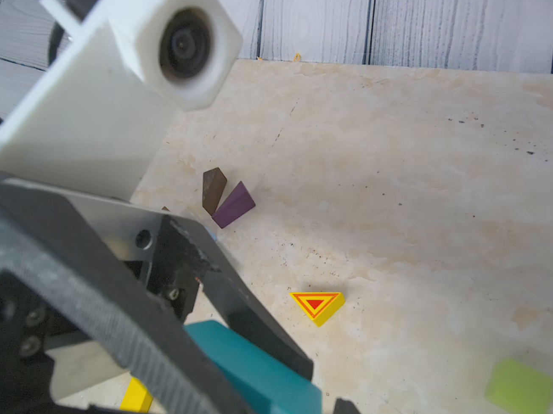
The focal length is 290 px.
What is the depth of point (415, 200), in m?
0.318
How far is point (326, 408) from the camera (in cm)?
26.4
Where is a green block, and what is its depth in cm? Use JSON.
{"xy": [520, 387], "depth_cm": 20.1}
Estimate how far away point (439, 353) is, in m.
0.251
